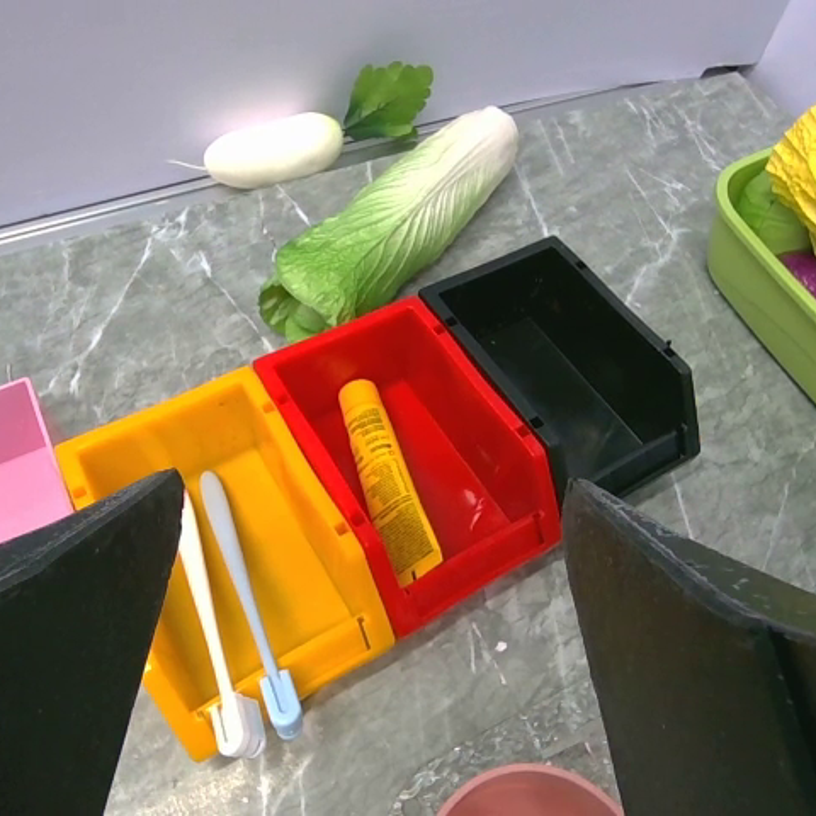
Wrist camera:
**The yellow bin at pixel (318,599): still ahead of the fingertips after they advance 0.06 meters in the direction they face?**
Yes

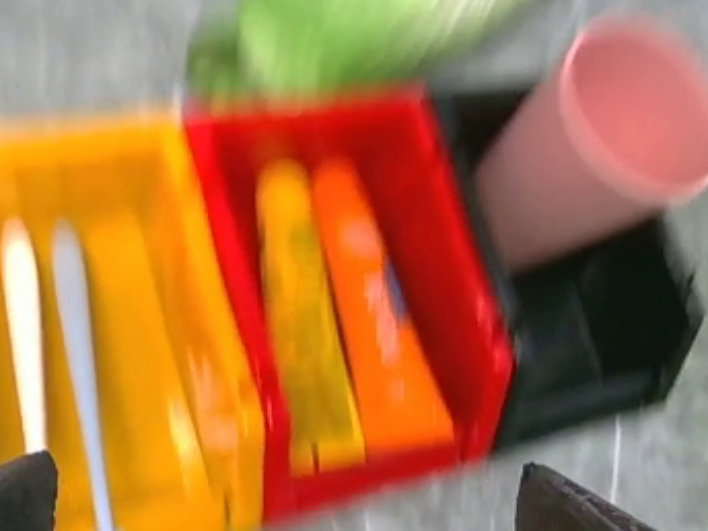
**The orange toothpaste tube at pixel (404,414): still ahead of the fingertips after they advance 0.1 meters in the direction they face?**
Yes

